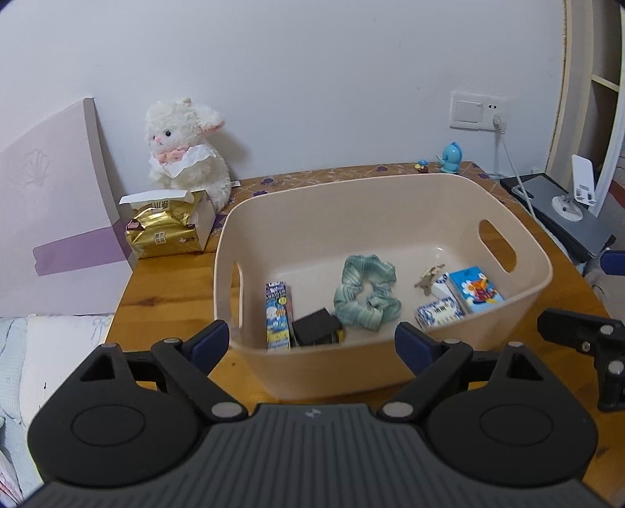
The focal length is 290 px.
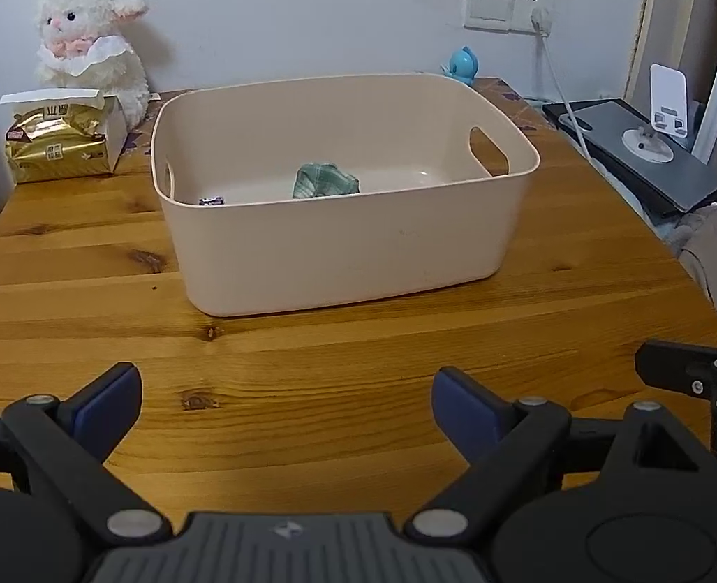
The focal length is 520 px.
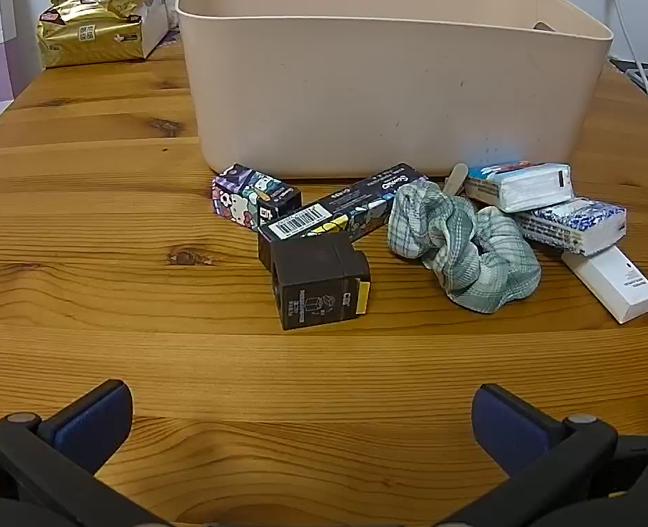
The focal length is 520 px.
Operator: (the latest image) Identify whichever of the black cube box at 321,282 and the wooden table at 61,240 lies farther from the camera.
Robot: wooden table
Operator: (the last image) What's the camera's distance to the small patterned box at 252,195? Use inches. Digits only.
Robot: 11.6
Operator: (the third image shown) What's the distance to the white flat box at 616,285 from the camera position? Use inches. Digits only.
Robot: 10.3
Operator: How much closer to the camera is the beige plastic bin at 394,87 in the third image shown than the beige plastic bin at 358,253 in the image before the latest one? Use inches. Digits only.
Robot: 3.2
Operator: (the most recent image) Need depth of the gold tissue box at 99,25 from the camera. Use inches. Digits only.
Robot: 19.2
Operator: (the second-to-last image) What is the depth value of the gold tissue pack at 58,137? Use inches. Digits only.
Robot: 20.0
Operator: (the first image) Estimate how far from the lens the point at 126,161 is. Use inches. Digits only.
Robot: 21.3
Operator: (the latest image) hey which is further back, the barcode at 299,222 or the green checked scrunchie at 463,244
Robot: barcode
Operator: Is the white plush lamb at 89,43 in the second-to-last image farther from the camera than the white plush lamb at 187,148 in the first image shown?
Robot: yes
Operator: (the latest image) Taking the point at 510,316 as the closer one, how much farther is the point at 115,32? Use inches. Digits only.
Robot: 8.9
